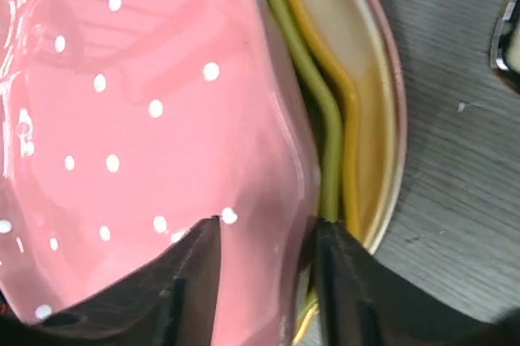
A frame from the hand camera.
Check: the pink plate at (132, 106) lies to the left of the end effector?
Yes.
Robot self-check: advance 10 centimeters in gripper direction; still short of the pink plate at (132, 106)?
No.
